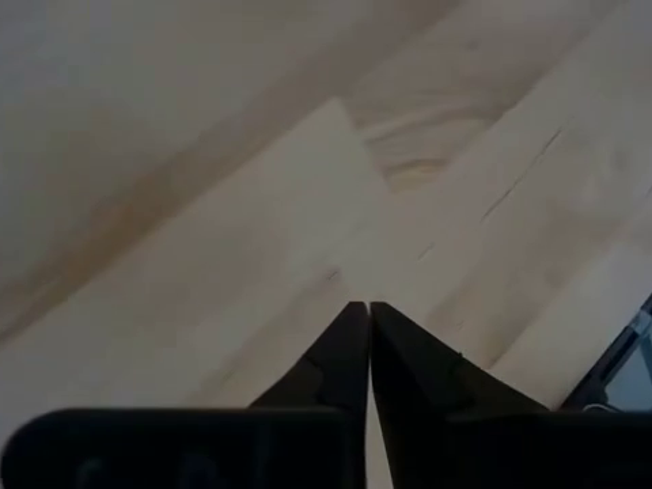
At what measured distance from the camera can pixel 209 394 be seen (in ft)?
0.480

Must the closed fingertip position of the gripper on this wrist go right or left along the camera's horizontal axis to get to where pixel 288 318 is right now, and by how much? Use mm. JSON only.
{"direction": "left", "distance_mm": 25}

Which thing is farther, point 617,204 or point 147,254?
point 617,204

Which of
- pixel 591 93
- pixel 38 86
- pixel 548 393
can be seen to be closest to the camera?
pixel 38 86

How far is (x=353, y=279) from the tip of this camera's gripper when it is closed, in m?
0.055

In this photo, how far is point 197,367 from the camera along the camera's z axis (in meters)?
0.143

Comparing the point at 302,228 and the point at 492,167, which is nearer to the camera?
the point at 302,228

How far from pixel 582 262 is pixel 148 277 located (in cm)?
20.4

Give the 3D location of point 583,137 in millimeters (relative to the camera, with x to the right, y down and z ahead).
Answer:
(122, -51, 207)

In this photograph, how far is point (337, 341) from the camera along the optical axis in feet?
0.260

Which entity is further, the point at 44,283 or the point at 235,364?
the point at 235,364

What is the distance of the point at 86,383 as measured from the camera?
0.129 m

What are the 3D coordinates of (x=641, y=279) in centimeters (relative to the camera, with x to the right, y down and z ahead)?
(18.1, 2.0, 24.8)

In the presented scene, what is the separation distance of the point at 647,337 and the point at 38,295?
12.08 inches

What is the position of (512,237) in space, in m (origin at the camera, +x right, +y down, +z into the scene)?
(0.084, -0.003, 0.196)

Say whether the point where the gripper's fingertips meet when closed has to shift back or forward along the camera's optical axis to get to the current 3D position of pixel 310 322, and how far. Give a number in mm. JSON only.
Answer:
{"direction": "forward", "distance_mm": 49}

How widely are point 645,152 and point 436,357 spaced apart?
0.749 ft

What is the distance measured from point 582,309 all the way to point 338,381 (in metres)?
0.210

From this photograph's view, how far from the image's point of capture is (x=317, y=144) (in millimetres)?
149

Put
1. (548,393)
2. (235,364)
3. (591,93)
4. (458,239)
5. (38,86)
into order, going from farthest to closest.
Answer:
(548,393) → (591,93) → (458,239) → (235,364) → (38,86)

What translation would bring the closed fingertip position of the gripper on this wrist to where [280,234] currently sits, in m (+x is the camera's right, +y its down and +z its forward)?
(-0.027, -0.024, 0.039)

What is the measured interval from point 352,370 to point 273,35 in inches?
4.33

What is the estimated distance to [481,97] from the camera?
17.6cm

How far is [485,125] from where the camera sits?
0.179 metres

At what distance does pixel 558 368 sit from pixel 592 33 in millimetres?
164

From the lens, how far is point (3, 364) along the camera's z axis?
0.390 ft

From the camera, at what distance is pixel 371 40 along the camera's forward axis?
0.496 feet
